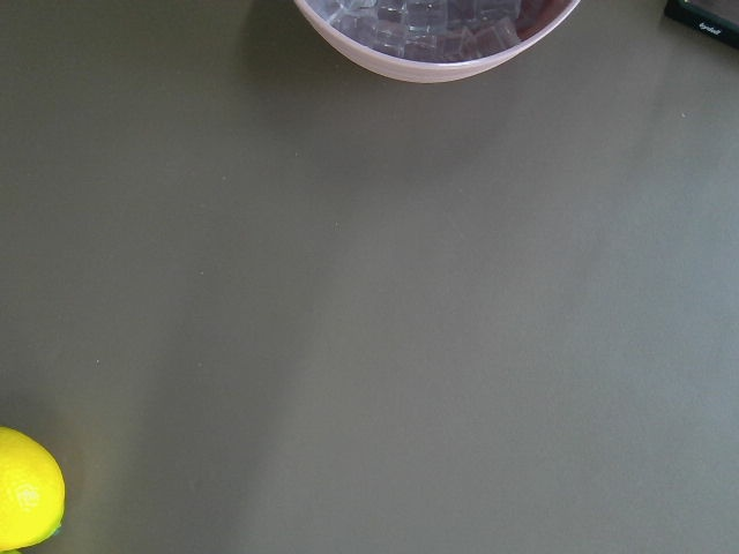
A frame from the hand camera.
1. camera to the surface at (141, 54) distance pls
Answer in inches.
around 15.0 inches
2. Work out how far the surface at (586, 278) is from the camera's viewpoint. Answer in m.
around 0.384 metres
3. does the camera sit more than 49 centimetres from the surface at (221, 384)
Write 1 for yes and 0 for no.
0
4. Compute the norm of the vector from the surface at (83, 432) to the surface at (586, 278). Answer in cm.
around 37.1 centimetres
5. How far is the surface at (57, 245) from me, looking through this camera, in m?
around 0.376 metres
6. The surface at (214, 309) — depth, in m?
around 0.377 metres
